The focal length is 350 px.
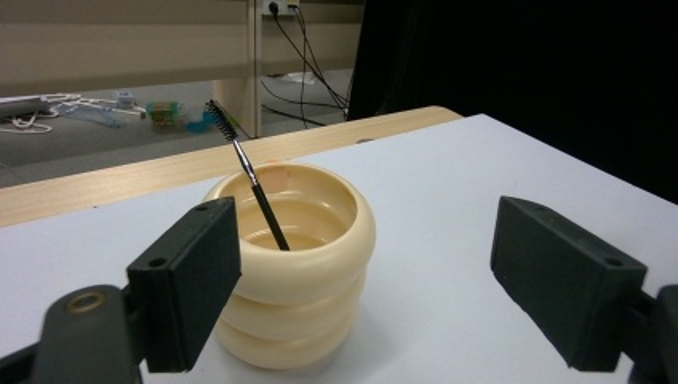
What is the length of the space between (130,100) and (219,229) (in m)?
2.261

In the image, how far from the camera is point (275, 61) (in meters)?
1.669

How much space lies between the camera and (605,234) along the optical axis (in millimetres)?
379

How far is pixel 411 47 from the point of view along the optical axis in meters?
1.329

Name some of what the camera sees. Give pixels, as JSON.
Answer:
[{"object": "thin black brush", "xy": [248, 170]}]

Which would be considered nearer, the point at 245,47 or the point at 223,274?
the point at 223,274

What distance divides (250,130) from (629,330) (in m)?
1.883

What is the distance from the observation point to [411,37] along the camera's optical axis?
1310 millimetres

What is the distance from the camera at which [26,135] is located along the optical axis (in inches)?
62.10

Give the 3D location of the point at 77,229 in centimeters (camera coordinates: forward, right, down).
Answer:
(29.1, -22.1, 3.1)

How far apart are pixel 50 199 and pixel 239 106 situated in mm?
1594

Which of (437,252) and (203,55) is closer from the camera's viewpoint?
(437,252)

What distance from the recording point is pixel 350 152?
457 millimetres

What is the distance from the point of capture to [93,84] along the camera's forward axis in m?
1.305

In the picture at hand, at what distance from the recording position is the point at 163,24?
1323 mm

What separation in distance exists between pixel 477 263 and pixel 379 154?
0.657 ft

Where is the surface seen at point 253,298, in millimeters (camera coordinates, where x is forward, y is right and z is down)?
(172, -42, 53)
